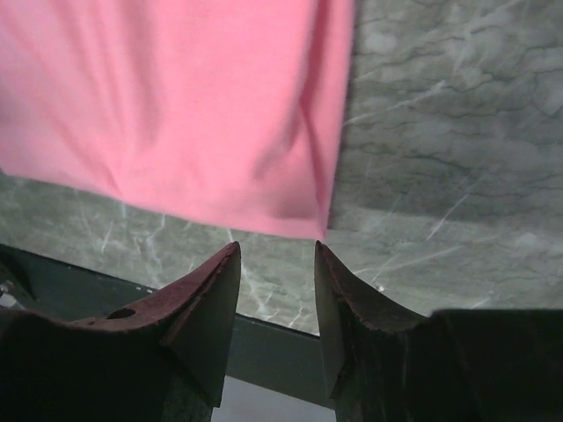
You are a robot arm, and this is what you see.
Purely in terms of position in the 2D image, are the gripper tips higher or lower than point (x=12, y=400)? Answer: Higher.
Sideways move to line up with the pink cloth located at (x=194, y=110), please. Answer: 0.035 m to the left.
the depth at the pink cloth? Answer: 0.148 m.
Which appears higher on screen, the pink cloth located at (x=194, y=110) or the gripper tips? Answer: The pink cloth located at (x=194, y=110).
